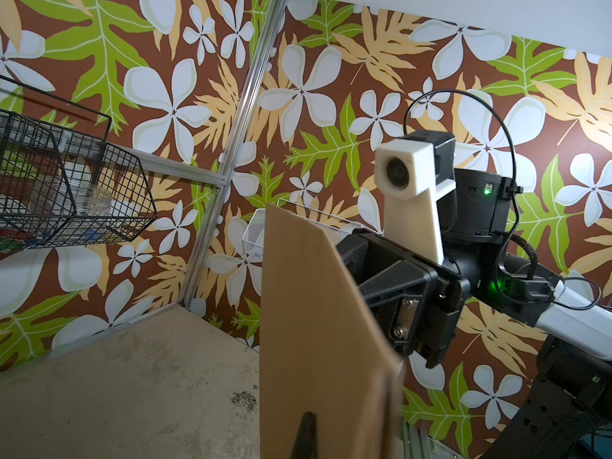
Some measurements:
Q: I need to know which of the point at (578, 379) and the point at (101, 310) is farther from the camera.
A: point at (101, 310)
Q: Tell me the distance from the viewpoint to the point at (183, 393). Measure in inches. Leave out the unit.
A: 20.6
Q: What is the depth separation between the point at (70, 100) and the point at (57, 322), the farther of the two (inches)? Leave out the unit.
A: 4.6
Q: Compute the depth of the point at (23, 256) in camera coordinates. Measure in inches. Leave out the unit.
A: 17.3
